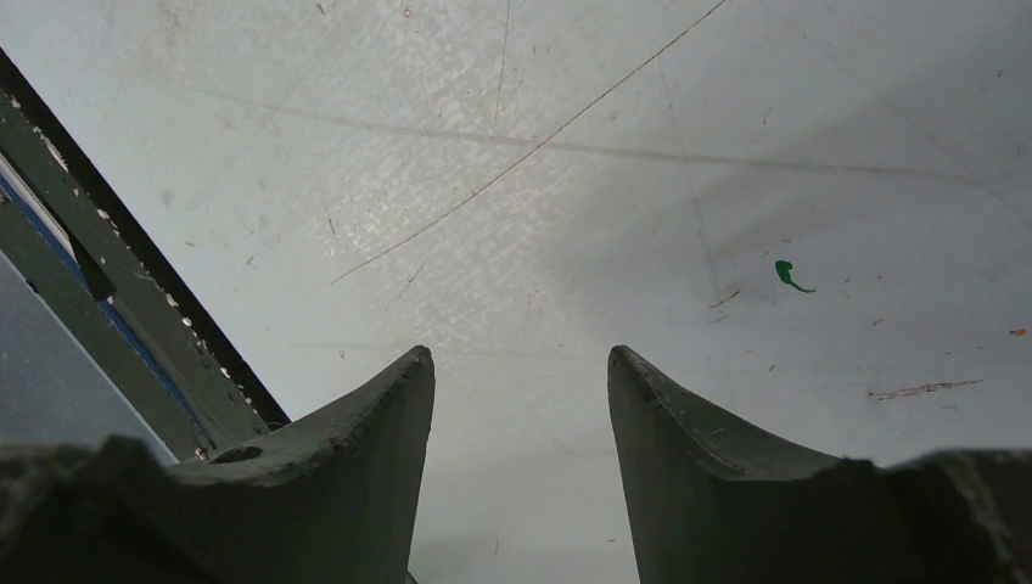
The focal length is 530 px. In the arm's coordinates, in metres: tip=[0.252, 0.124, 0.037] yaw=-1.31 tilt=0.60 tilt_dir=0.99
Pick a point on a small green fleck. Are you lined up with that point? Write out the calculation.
Small green fleck: pixel (783, 267)
Where the gripper would land if it went straight down: (560, 305)
Gap right in the image ≈ 0.064 m
Gap up in the image ≈ 0.024 m
Image right, in the arm's axes = (cos(yaw), sin(yaw)) = (cos(-1.31), sin(-1.31)) = (0.258, -0.966)
Image up, in the arm's axes = (-sin(yaw), cos(yaw)) = (0.966, 0.258)
Move = gap right × image right + gap up × image up = 0.064 × (0.258, -0.966) + 0.024 × (0.966, 0.258) = (0.040, -0.056) m
Target = tip + move = (0.252, 0.124) + (0.040, -0.056) = (0.292, 0.068) m
Length of the move = √(0.040² + (-0.056)²) = 0.069 m
Lined up (within 0.02 m)? 0.069 ≥ 0.02, so no
